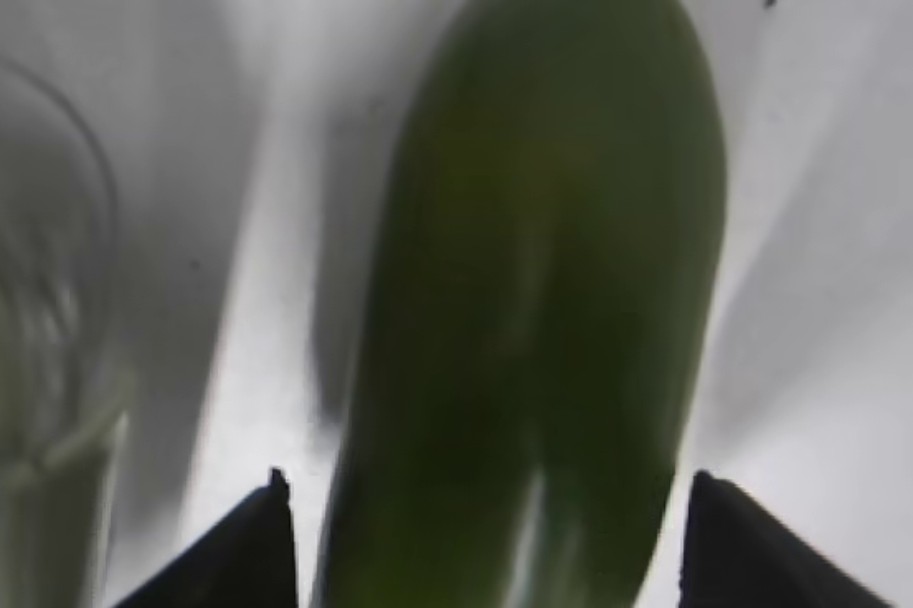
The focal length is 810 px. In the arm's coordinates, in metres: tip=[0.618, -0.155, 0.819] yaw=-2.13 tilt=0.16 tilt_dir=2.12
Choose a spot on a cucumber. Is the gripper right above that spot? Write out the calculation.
Cucumber: pixel (548, 251)
Going straight down, the gripper lands at: (488, 536)
Error right in the picture: about 0.007 m
Error up in the picture: about 0.053 m
Picture right, in the arm's axes = (cos(yaw), sin(yaw)) = (cos(-2.13), sin(-2.13)) = (-0.531, -0.848)
Picture up, in the arm's axes = (-sin(yaw), cos(yaw)) = (0.848, -0.531)
Move = error right * picture right + error up * picture up = 0.007 * (-0.531, -0.848) + 0.053 * (0.848, -0.531) = (0.041, -0.034) m
New position = tip + move = (0.618, -0.155) + (0.041, -0.034) = (0.659, -0.189) m
Length of the move = sqrt(0.041^2 + (-0.034)^2) = 0.053 m
Lined up (within 0.02 m)? 0.053 >= 0.02, so no
